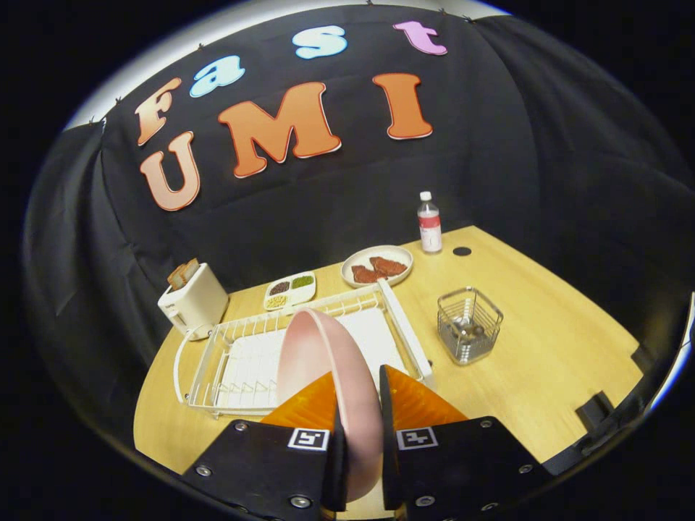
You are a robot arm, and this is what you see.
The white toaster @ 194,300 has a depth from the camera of 49.7 centimetres.
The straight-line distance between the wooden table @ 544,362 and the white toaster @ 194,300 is 72.9 centimetres.
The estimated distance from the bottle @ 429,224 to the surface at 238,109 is 70.4 centimetres.
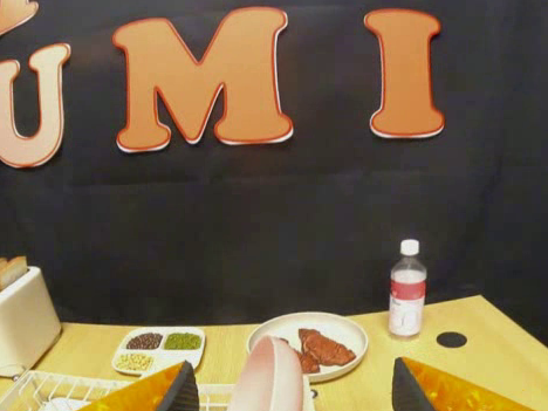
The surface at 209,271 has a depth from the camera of 73.5 centimetres.
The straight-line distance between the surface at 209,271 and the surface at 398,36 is 64.3 centimetres.
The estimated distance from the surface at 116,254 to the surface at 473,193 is 74.1 centimetres.
